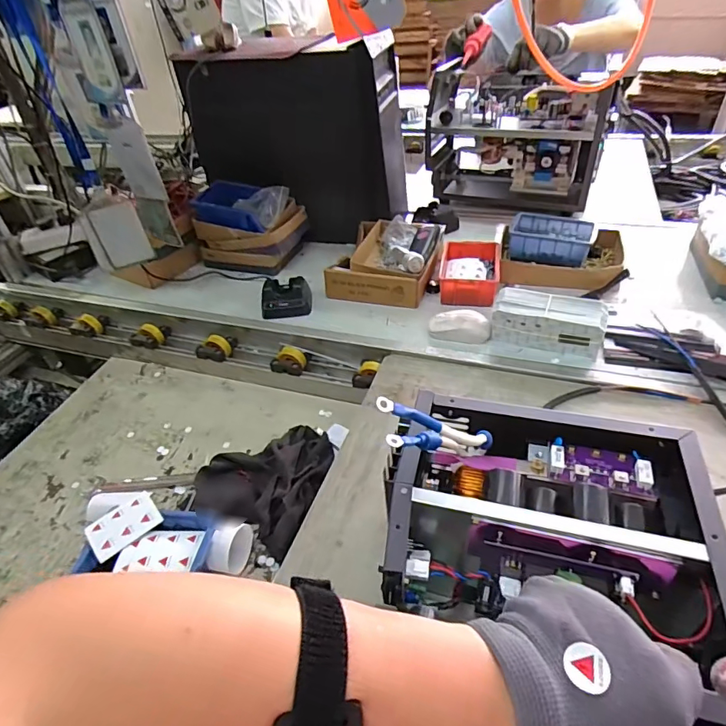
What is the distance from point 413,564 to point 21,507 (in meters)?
0.602

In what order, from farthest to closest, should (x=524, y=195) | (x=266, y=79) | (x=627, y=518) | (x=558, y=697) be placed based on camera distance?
(x=524, y=195)
(x=266, y=79)
(x=627, y=518)
(x=558, y=697)

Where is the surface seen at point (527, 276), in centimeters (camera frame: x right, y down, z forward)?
(29.3, -15.4, 84.3)

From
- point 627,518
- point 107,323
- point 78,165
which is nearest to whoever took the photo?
point 627,518

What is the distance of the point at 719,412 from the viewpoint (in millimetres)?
578

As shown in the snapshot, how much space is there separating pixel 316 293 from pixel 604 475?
60.1cm

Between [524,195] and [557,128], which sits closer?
[557,128]

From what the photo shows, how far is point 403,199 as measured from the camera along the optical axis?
3.561ft

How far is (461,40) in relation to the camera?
111.4 cm

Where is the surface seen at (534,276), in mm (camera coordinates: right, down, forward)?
(304, -153, 839)

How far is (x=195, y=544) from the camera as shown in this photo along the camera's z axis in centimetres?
55.5

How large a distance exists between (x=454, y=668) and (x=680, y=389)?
56.0 cm

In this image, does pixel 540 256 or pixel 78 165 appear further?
pixel 540 256

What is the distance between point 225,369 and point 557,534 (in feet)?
2.069

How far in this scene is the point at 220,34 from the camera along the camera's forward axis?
842 millimetres

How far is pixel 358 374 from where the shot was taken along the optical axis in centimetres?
73.2

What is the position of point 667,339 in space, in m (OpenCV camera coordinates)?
(0.424, -0.033, 0.662)

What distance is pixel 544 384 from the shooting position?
65.4cm

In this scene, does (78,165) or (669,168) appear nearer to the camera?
(78,165)

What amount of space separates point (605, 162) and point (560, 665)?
1.412 m

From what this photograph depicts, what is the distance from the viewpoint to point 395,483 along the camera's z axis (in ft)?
1.234

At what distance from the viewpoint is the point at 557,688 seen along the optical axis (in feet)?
0.683

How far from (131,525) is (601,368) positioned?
649 mm
